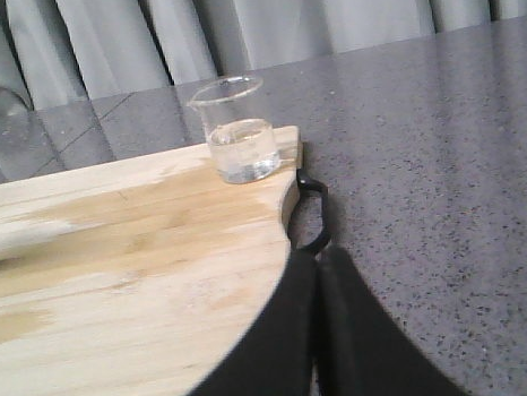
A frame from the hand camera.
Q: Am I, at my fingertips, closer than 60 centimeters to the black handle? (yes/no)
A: Yes.
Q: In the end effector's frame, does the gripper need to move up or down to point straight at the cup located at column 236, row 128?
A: Down.
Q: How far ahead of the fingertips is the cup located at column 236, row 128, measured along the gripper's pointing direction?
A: Approximately 23.7 centimeters.
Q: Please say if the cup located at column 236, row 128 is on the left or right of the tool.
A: Left.
